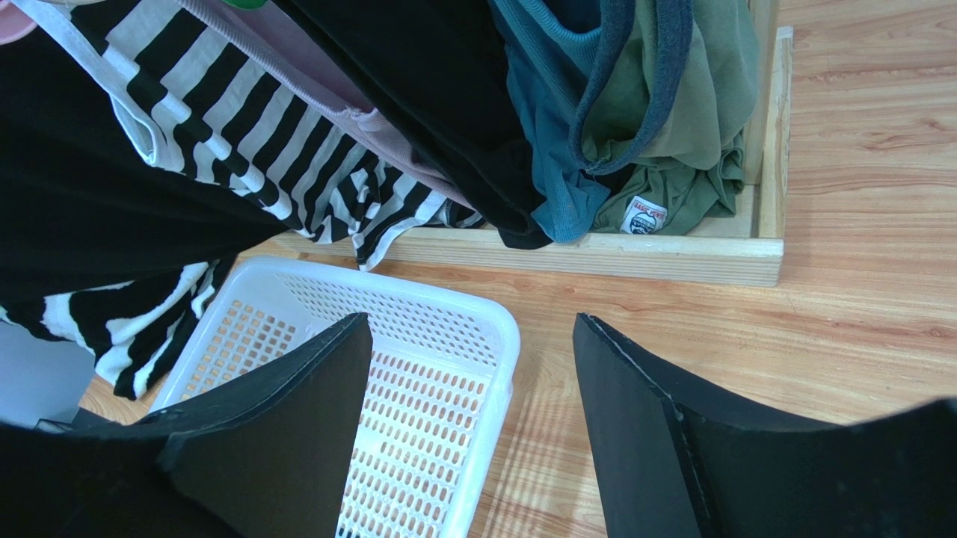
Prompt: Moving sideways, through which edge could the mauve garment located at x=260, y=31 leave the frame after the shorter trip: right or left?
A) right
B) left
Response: B) left

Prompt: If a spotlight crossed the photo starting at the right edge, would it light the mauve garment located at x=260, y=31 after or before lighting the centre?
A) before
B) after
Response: B) after

